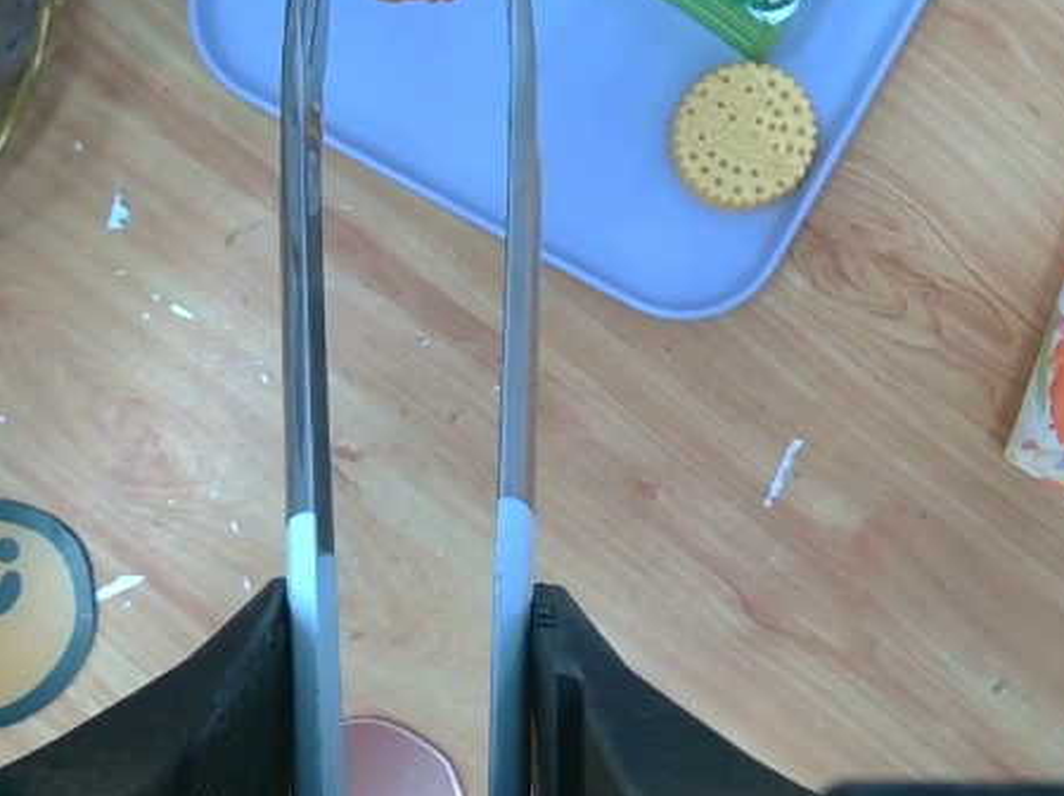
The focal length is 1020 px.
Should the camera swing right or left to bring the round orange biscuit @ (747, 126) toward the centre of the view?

right

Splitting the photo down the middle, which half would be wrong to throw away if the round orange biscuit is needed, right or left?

right

